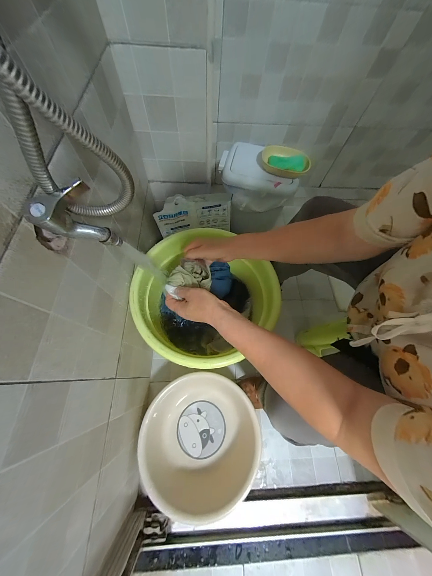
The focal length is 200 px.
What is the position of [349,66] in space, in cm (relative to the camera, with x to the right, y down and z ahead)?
(50.1, -82.9, 73.0)

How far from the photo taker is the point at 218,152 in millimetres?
928

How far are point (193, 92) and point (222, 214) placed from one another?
32.4 centimetres

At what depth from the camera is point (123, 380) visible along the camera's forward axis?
451 mm

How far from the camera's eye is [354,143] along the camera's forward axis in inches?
36.20

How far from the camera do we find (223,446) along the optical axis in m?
0.594

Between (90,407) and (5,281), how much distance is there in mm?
241

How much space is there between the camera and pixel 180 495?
1.613ft

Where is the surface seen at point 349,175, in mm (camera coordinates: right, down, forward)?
(736, -619, 1075)

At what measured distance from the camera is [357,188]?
1.138 meters

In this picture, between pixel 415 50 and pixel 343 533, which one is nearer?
pixel 343 533

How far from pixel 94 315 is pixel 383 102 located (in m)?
1.262

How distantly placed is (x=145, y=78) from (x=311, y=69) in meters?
0.694

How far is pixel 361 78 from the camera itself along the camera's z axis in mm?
751

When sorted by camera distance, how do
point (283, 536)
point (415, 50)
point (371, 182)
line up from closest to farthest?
point (283, 536)
point (415, 50)
point (371, 182)

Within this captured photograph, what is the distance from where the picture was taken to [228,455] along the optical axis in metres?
0.578

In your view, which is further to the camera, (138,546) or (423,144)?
(423,144)

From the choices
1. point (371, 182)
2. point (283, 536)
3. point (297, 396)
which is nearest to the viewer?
point (297, 396)

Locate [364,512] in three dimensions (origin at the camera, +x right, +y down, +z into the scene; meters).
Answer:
(0.411, 0.623, 0.540)

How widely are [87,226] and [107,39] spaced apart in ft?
1.428

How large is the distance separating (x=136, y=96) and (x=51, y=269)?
0.479m

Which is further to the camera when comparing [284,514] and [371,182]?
[371,182]

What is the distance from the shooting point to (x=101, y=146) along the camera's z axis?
0.179 metres
